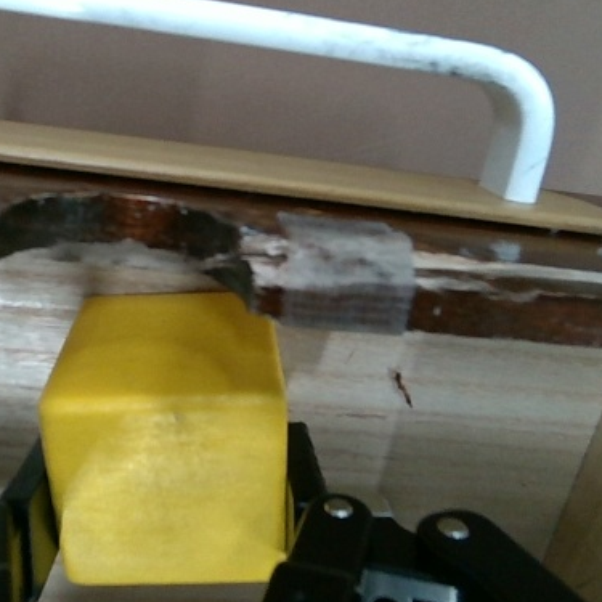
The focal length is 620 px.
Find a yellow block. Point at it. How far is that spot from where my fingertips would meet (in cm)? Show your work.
Where the fingertips would meet: at (175, 451), depth ≈ 16.4 cm
Yellow block: at (164, 406), depth ≈ 11.6 cm
Forward = object depth − fingertip depth = 11.6 − 16.4 = -4.8 cm
Right of the fingertips ≈ 0.1 cm
Down from the fingertips ≈ -2.6 cm
Total distance = √(forward² + right² + down²) = √((-4.8)² + 0.1² + (-2.6)²) = 5.5 cm
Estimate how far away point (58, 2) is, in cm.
10.9
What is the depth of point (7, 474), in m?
0.180
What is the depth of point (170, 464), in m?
0.119
